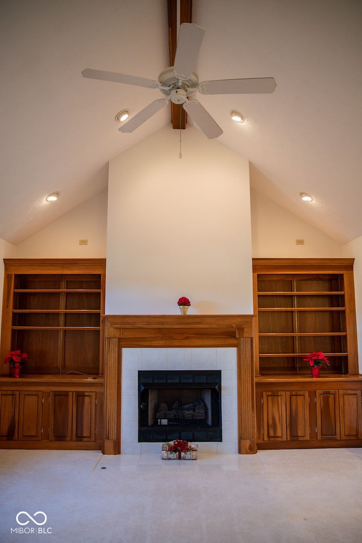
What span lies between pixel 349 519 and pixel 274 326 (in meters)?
2.87

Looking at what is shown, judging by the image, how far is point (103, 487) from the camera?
3.69 metres

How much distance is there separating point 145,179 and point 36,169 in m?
1.38

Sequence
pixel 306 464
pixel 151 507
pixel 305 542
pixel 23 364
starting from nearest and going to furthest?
pixel 305 542 < pixel 151 507 < pixel 306 464 < pixel 23 364

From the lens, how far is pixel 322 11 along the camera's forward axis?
2621 millimetres

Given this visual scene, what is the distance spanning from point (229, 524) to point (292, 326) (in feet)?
10.4

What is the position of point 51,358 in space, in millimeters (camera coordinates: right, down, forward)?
(-1788, 1205, 5605)

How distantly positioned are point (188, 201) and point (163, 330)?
63.4 inches

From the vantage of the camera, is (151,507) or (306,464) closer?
(151,507)

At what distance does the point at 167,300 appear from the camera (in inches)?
191

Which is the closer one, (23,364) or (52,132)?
(52,132)

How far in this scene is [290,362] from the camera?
5.72 m

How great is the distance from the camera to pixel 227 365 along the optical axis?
481cm

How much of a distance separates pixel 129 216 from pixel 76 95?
170 centimetres

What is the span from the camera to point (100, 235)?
5.73 metres

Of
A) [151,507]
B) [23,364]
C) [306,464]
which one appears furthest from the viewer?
[23,364]

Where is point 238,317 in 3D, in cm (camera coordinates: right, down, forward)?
(68, 54, 475)

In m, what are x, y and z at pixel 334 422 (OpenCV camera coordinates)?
(1.84, 1.82, 4.89)

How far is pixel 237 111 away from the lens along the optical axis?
4.17m

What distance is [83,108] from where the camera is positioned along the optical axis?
3.80 metres

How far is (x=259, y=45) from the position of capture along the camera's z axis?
3.18 meters

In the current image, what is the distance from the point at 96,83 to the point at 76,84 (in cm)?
20
